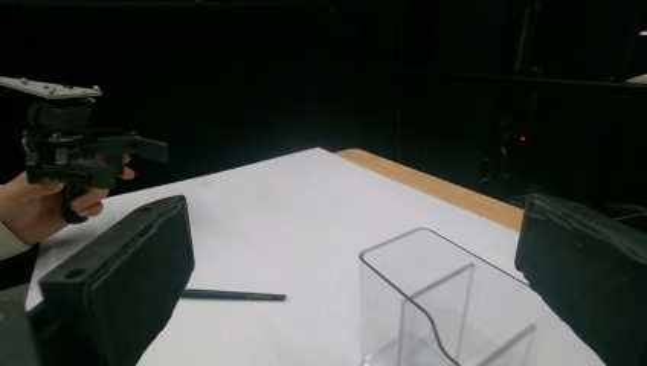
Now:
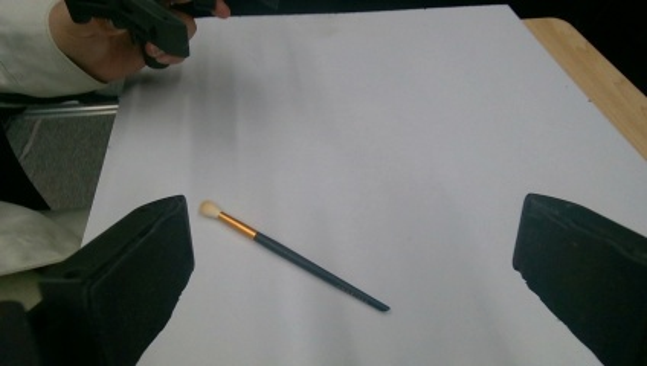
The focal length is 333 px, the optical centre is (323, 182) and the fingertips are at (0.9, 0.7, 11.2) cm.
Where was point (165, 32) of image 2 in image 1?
[99, 174]
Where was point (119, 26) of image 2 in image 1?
[61, 181]
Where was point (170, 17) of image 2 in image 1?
[101, 166]
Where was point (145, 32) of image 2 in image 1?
[85, 177]
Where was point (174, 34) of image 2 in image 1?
[106, 174]
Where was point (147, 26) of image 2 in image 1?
[85, 173]
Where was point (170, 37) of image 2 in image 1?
[102, 176]
